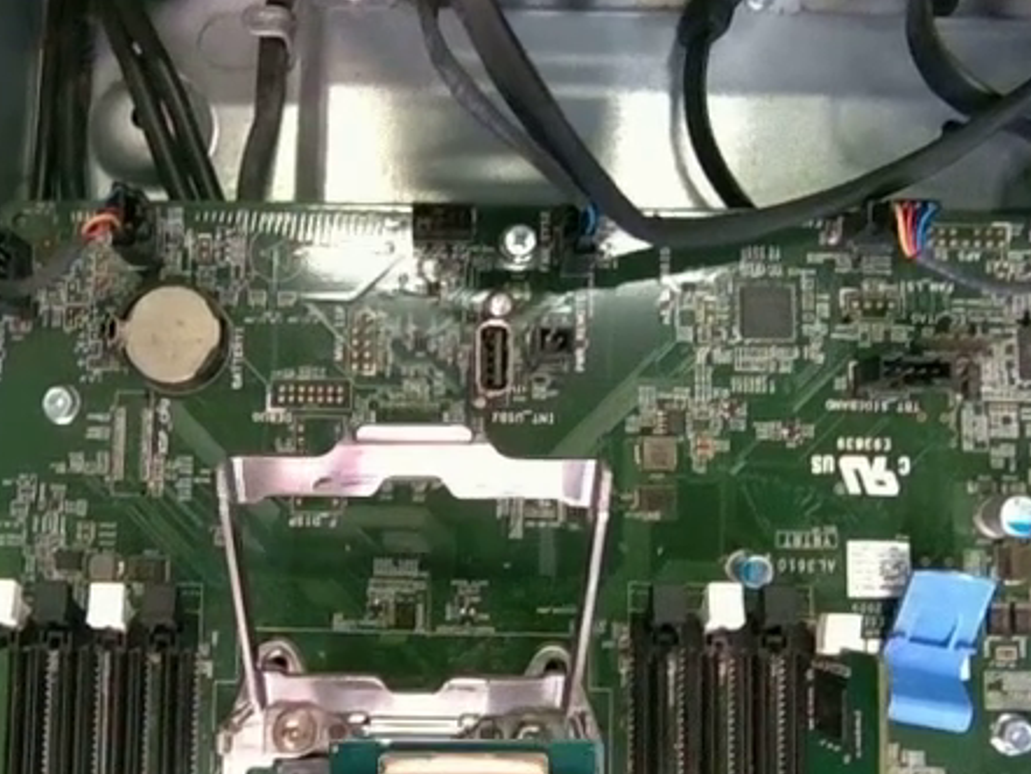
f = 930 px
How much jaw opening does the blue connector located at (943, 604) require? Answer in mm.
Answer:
16 mm
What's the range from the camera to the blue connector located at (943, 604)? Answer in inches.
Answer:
7 in
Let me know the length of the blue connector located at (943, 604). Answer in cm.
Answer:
3 cm
